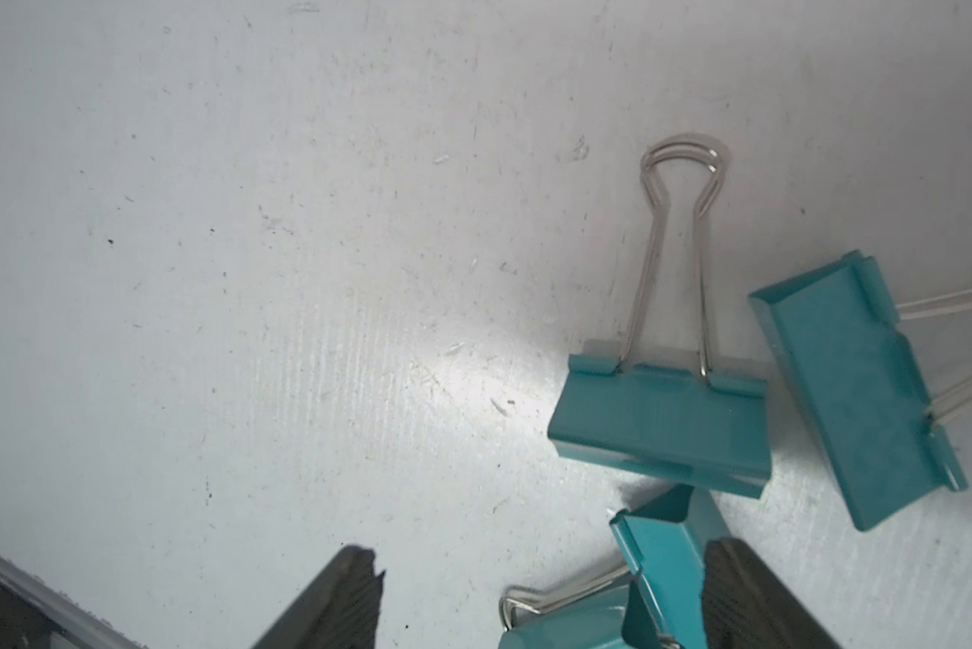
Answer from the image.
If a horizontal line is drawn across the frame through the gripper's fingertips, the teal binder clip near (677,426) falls above it.
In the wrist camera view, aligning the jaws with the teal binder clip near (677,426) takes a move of 3.8 cm to the right and 0.7 cm up.
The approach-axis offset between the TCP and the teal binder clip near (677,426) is 2.5 cm.
